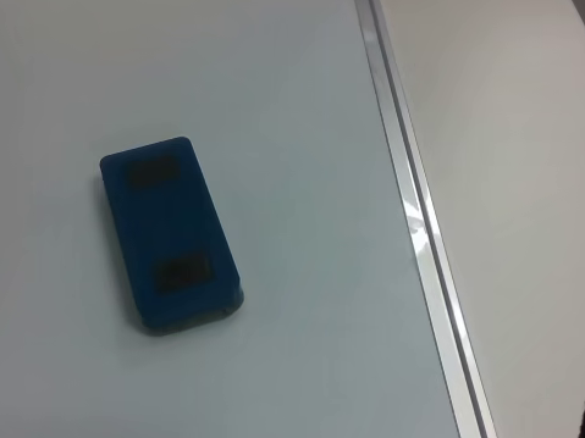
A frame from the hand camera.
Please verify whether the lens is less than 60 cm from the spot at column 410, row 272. yep
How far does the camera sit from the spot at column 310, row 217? about 43.9 cm
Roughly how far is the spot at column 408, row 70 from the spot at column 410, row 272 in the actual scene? about 16.8 cm
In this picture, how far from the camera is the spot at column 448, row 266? about 42.7 cm
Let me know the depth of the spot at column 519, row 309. about 41.5 cm
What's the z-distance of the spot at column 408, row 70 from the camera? about 52.3 cm
